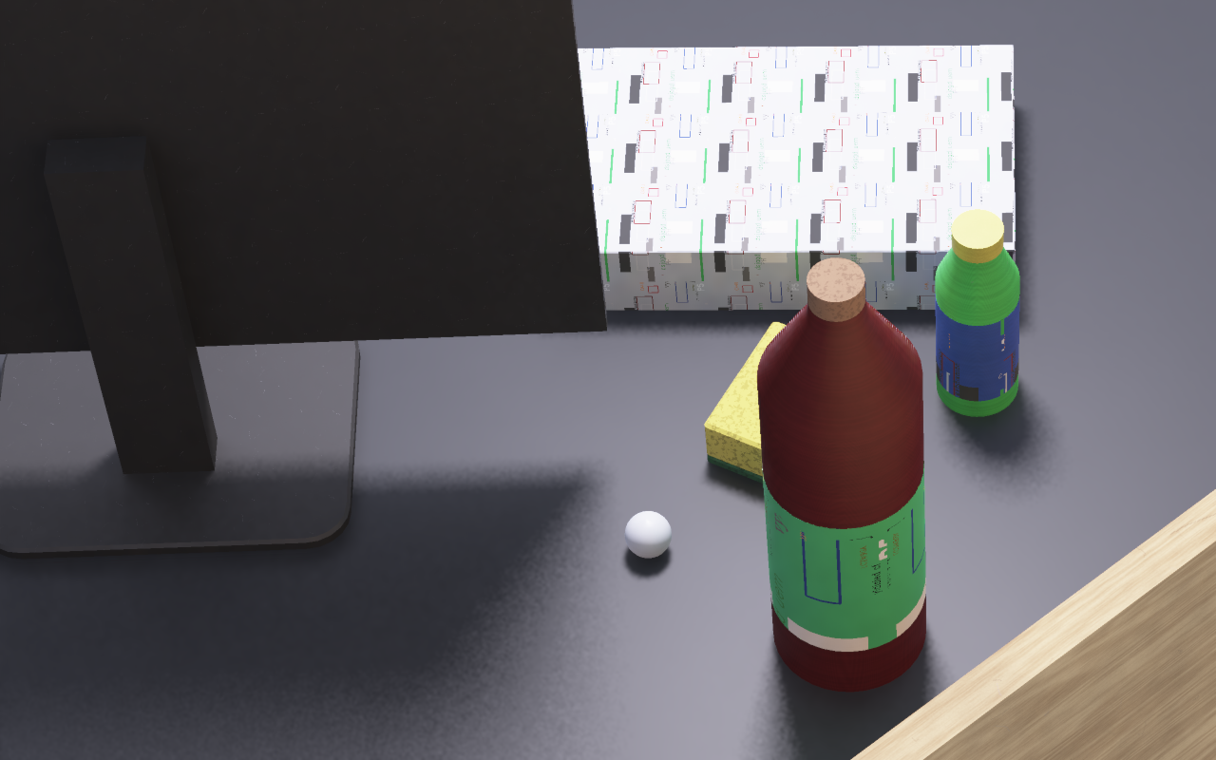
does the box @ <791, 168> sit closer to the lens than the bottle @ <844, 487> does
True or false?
false

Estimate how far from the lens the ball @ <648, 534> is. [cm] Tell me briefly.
The depth is 237 cm.

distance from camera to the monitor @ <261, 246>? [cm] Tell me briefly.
It's roughly 232 cm from the lens.

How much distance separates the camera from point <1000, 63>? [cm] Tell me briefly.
254 cm from the camera.

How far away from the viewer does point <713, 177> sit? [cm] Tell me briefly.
Its depth is about 249 cm.

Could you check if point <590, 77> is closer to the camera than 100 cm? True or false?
false

